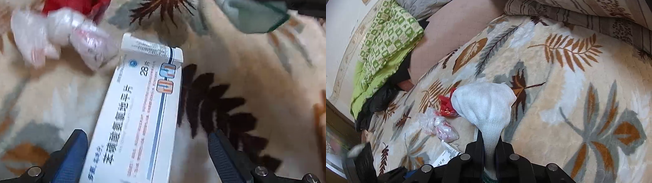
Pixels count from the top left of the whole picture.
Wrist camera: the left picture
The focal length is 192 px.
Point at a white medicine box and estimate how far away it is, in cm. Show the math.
Location: (137, 132)
Endpoints: (98, 115), (174, 138)
Span in pixels = √((174 - 98)² + (138 - 115)²) = 79 px
Actual span ≈ 5.5 cm
Distance from the camera = focal length · actual span / span in pixels = 192 · 5.5 / 79 = 13.4 cm
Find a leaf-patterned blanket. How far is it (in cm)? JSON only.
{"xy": [259, 67], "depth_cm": 17.1}
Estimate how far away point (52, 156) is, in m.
0.082
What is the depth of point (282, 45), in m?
0.198
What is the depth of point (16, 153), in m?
0.106
